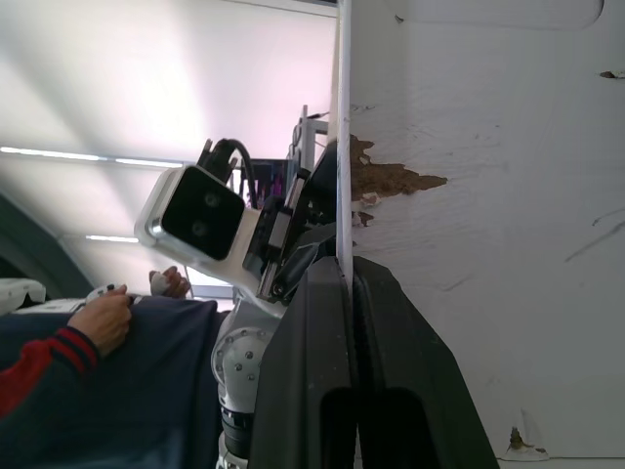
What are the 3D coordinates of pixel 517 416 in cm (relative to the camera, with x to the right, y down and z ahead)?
(5.7, 5.0, 10.5)

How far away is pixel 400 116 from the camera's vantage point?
0.454 ft

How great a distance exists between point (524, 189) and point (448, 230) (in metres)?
0.03

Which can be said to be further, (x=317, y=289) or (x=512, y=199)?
(x=512, y=199)

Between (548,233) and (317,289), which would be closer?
(317,289)

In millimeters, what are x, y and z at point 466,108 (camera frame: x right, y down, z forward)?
(59, -46, 142)

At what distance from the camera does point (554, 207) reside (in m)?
0.13

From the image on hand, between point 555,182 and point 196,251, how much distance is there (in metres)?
0.16

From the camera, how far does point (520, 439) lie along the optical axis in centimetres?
10.3

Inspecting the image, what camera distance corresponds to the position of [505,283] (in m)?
0.12

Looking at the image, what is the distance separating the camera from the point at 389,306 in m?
0.07

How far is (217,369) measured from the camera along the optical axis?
308 mm

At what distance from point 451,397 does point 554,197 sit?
10.0 cm

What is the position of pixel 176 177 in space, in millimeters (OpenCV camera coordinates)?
(-65, -28, 190)

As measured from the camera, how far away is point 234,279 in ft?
0.68

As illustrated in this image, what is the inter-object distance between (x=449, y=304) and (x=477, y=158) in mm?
54

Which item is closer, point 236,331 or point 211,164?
point 211,164

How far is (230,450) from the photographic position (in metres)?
0.33

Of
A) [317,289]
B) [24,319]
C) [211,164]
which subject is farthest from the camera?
[24,319]

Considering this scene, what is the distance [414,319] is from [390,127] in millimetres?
84

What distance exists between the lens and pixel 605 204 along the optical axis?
0.427 feet

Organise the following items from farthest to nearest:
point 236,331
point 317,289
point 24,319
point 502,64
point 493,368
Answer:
point 24,319 → point 236,331 → point 502,64 → point 493,368 → point 317,289

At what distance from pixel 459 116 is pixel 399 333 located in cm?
10.3
